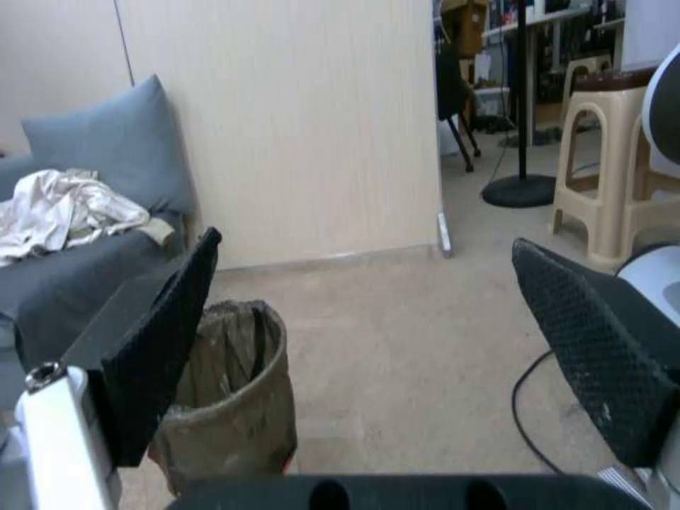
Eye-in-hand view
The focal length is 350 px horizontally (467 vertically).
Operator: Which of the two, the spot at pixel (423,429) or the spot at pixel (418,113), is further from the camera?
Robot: The spot at pixel (418,113).
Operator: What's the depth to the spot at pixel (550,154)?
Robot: 2.50 metres.
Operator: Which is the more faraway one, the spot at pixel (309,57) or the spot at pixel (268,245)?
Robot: The spot at pixel (268,245).
